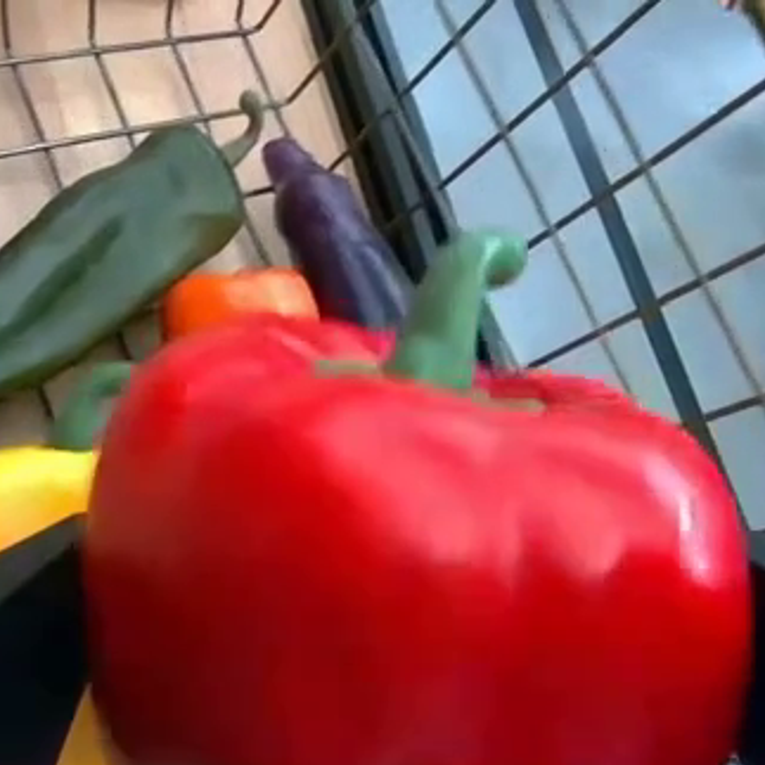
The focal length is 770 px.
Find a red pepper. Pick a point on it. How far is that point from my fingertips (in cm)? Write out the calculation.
Where the fingertips would meet: at (372, 560), depth ≈ 10.9 cm
Red pepper: at (420, 545), depth ≈ 7.5 cm
Forward = object depth − fingertip depth = 7.5 − 10.9 = -3.4 cm
Right of the fingertips ≈ 0.1 cm
Down from the fingertips ≈ -0.7 cm
Total distance = √(forward² + right² + down²) = √((-3.4)² + 0.1² + (-0.7)²) = 3.5 cm
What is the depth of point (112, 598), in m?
0.09
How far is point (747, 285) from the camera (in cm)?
152.3
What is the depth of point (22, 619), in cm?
8.4
